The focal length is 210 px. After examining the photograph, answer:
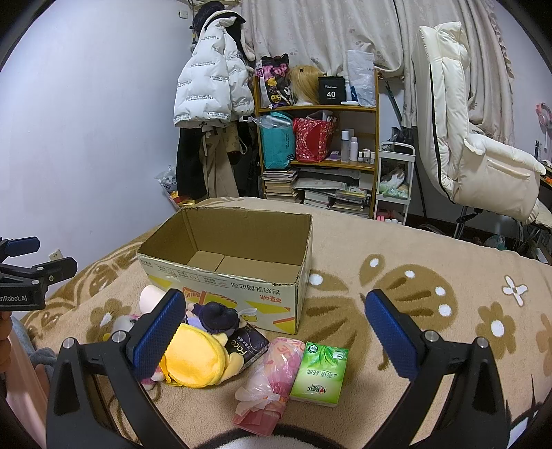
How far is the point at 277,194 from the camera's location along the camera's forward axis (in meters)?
1.30

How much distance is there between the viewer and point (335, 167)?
1.12 metres

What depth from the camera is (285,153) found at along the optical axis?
1.15 metres

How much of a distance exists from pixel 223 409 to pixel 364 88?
1.25 meters

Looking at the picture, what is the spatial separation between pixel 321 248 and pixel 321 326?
19.3 centimetres

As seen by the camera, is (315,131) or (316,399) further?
(315,131)

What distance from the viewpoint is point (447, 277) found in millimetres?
308

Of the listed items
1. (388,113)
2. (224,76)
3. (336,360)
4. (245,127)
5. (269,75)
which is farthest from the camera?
(245,127)

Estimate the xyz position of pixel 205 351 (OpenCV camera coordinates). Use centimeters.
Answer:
(-7.5, 13.1, 19.4)

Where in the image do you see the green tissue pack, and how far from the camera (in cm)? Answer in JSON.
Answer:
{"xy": [319, 371], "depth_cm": 19.5}

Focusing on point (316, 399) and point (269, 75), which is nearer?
point (316, 399)

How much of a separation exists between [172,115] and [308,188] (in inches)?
41.39

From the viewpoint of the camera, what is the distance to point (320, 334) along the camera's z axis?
267 mm

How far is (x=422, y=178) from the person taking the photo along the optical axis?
43.11 inches

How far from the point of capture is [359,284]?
337 mm

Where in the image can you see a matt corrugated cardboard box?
(224, 273)

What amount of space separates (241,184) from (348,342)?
127.0 centimetres

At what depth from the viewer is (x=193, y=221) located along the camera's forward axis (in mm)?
391

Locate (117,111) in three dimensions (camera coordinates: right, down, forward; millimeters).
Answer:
(-946, -703, 861)
